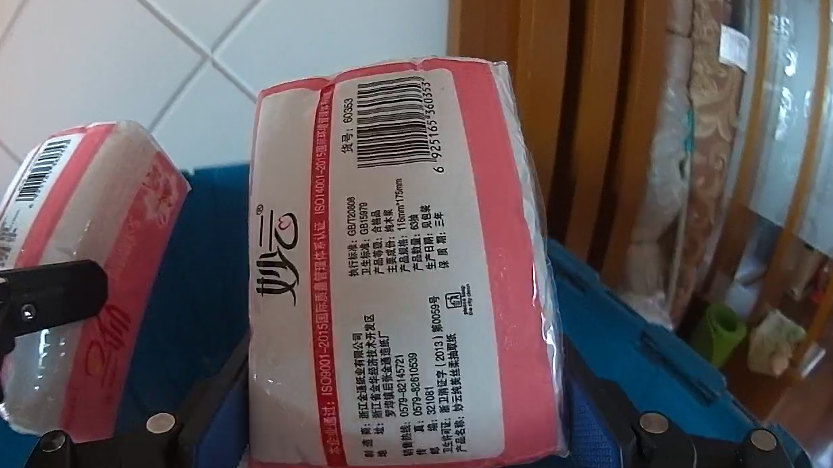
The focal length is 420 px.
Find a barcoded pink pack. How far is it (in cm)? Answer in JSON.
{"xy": [407, 341], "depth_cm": 8.7}
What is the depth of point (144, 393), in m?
0.332
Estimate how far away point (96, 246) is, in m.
0.106
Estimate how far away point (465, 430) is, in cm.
8.1
